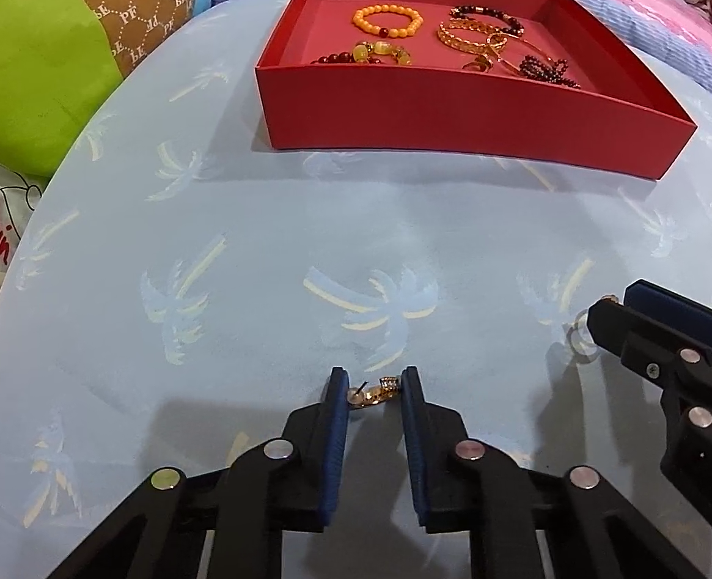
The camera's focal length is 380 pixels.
Between the surface at column 326, row 36 and the surface at column 288, row 304, which is at greater depth?
1. the surface at column 326, row 36
2. the surface at column 288, row 304

1

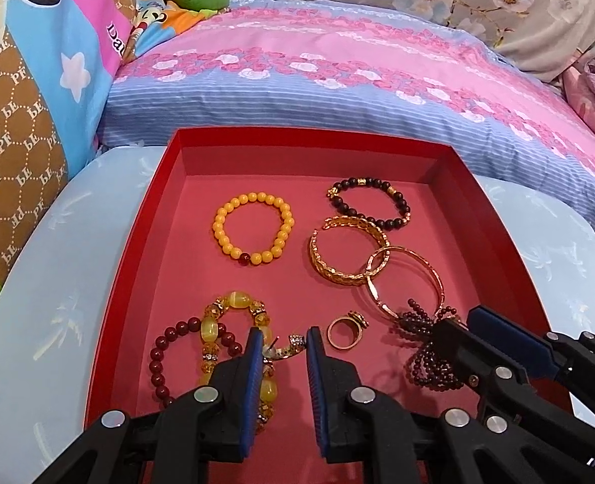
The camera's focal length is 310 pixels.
Between the surface at column 211, row 354 and the surface at column 354, row 79, which is at greater depth?
1. the surface at column 211, row 354
2. the surface at column 354, row 79

2

